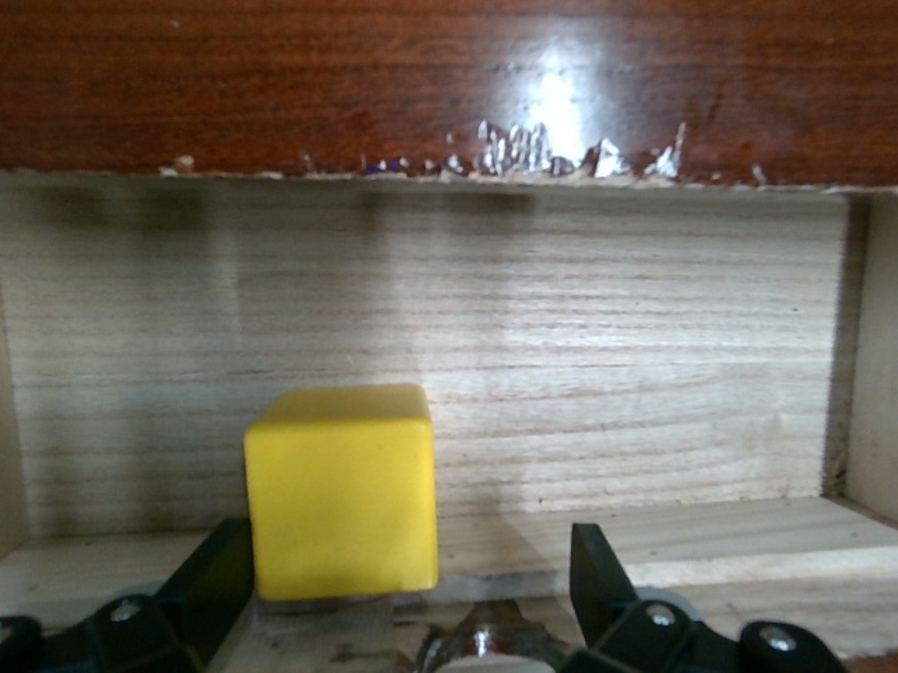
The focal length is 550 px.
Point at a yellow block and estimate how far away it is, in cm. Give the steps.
Pixel: (340, 490)
Opposite edges: (249, 499), (434, 485)
Apparent span = √((434 - 249)² + (499 - 485)²) = 186 px
True span ≈ 5.0 cm
Depth = focal length · true span / apparent span = 550 · 5.0 / 186 = 14.8 cm
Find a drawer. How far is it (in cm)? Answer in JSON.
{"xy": [563, 352], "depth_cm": 19.4}
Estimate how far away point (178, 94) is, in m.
0.095
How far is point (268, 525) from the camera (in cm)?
14.7
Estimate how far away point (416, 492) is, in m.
0.150
